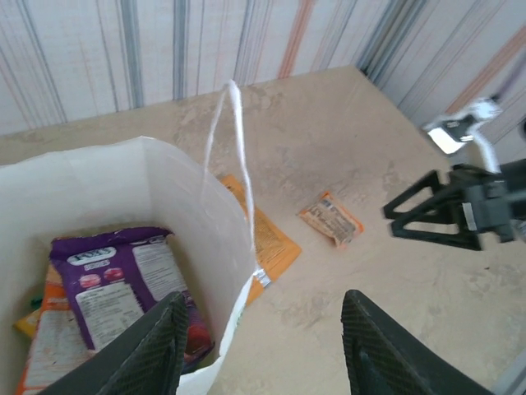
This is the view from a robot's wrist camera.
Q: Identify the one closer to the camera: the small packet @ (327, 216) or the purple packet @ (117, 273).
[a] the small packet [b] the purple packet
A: [b]
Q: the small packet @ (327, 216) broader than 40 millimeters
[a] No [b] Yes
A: [b]
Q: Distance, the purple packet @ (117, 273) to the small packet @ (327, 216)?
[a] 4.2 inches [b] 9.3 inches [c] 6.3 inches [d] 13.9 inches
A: [d]
